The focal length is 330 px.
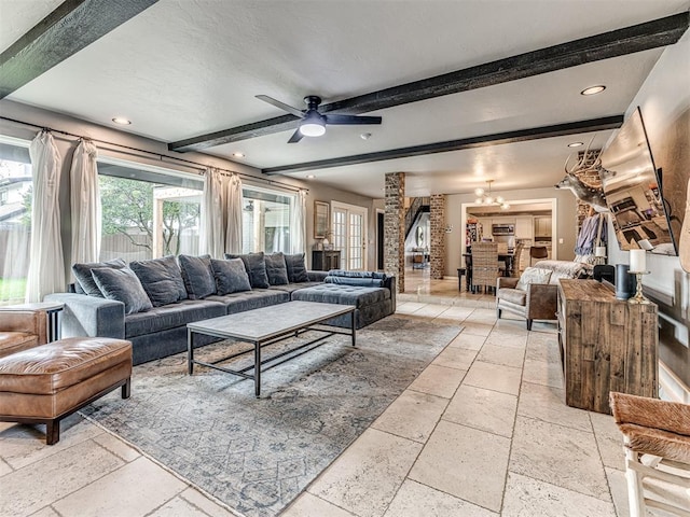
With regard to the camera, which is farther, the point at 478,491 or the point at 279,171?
the point at 279,171

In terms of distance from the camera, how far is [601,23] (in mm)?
2102

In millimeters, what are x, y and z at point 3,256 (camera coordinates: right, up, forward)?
(-3433, 16, 3334)

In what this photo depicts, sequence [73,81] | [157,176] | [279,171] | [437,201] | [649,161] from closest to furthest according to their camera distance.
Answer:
[649,161] → [73,81] → [157,176] → [279,171] → [437,201]

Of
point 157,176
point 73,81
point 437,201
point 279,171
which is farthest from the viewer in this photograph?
point 437,201

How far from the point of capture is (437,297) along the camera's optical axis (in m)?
6.22

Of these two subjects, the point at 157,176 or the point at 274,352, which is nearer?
the point at 274,352

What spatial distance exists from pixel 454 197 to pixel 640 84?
244 inches

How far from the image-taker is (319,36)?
7.38 feet

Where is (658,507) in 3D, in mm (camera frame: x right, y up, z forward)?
(1118, -891, 1183)

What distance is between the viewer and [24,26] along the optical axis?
7.11ft

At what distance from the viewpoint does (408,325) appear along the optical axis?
4.47 meters

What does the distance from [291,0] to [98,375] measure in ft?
8.41

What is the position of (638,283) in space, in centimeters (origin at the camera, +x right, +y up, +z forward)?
(188, -16, 212)

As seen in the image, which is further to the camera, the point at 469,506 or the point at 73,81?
the point at 73,81

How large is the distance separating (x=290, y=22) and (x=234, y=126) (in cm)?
227

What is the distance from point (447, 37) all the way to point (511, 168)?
4.51 m

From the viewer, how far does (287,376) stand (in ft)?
9.13

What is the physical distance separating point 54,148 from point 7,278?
143cm

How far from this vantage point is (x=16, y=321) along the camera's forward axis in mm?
2525

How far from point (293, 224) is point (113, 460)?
5.82 m

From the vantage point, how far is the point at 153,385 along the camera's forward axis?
2590mm

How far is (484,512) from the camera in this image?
136 cm
